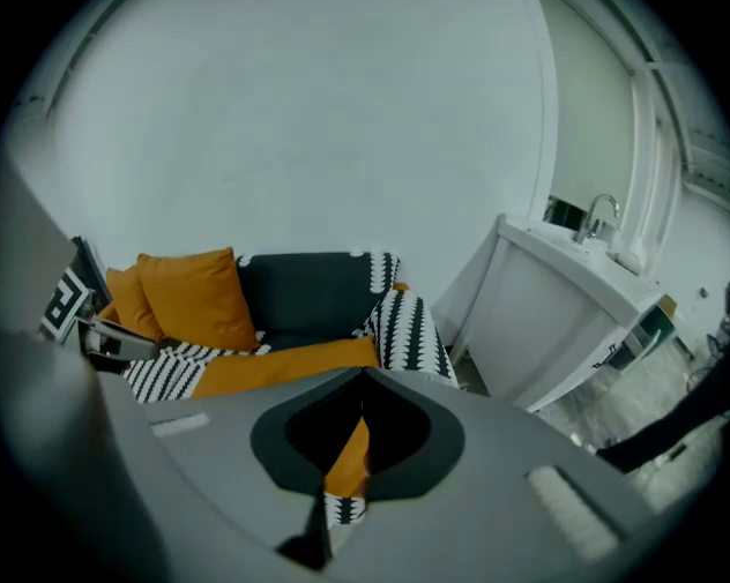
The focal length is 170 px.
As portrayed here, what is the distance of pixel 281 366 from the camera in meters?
0.381

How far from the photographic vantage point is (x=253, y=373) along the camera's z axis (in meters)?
0.366

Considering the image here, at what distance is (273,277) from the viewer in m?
0.543

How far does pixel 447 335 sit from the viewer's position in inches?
33.09

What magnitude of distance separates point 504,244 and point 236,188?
2.996 feet

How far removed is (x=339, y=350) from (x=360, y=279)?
0.752 ft

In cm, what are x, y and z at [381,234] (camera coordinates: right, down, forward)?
(5.4, -18.2, 54.3)

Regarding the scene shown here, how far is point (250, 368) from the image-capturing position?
378 mm

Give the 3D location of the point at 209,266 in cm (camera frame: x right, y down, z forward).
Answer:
(-42.6, -6.6, 38.3)

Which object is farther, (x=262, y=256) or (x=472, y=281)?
(x=472, y=281)

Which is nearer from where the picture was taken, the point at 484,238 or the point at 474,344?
the point at 484,238

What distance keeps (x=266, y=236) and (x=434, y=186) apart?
568mm

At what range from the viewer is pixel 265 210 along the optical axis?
0.486 meters

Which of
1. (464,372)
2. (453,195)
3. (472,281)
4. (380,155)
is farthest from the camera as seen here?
(464,372)

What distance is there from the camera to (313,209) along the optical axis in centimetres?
49.3

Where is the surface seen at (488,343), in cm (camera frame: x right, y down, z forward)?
(50.9, 21.9, 62.6)

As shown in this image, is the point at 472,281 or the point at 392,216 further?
the point at 472,281

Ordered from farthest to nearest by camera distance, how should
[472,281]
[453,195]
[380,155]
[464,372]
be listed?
[464,372] > [472,281] > [453,195] > [380,155]

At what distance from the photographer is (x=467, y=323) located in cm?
75.5

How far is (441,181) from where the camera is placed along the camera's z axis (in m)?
0.446

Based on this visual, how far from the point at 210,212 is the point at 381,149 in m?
0.616

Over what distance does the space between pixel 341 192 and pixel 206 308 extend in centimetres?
54.3
